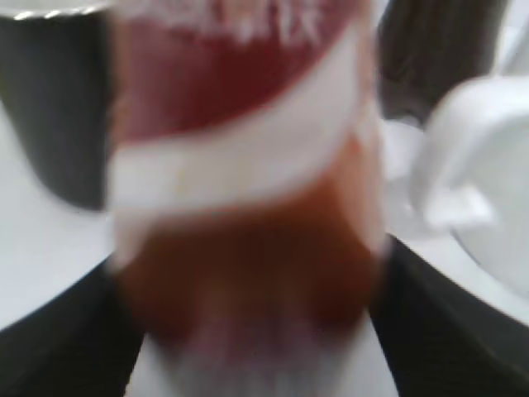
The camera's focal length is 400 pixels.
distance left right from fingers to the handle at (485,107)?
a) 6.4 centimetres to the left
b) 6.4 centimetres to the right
b
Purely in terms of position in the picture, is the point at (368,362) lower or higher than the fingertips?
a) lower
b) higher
a
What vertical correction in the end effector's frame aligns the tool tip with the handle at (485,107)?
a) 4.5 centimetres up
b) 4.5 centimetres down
a
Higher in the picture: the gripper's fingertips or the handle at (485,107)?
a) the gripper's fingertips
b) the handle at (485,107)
b
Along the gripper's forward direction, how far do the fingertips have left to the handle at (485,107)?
1.4 centimetres
